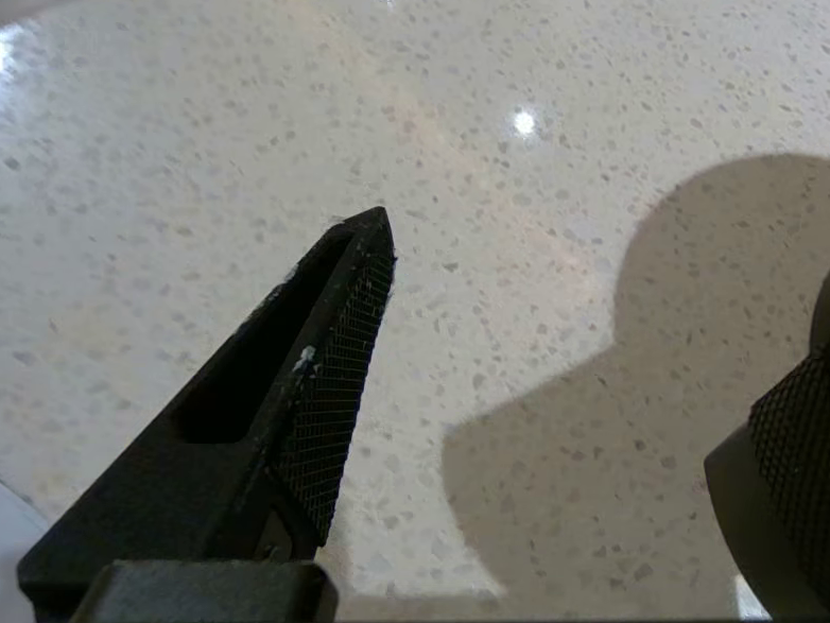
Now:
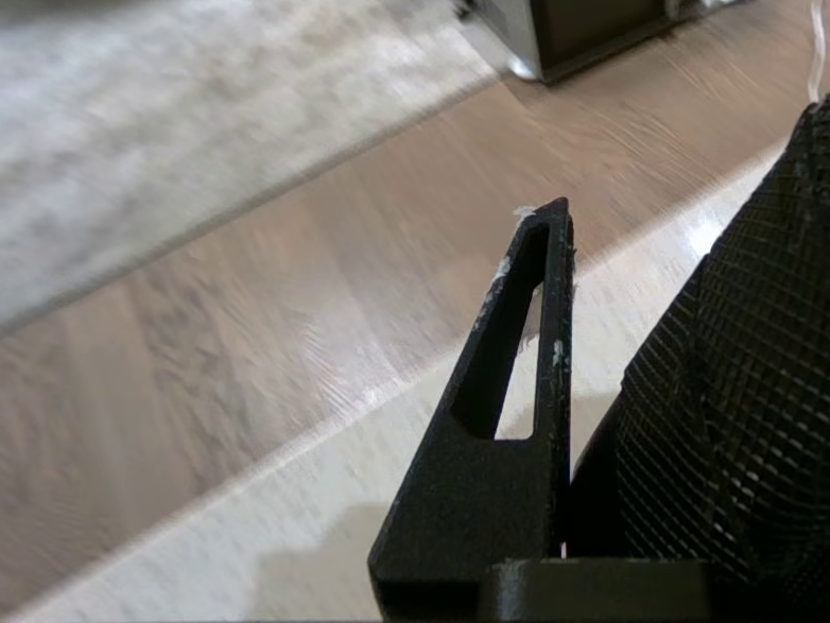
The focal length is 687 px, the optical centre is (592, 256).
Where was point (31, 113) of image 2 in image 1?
out of view
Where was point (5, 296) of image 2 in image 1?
out of view
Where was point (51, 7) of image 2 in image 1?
out of view
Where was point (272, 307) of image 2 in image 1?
hidden
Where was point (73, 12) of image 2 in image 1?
out of view
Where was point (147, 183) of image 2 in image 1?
out of view
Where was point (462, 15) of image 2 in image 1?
out of view
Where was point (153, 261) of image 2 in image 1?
out of view
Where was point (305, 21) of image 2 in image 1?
out of view
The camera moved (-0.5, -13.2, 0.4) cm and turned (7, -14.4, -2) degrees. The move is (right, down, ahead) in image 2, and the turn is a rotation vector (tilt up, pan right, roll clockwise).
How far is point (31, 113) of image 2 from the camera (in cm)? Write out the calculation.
Match in image 1: out of view, so can't triangulate
Depth by eye ≈ 179.2 cm
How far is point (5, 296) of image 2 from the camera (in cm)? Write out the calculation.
Match in image 1: out of view, so can't triangulate
Depth by eye ≈ 141.8 cm
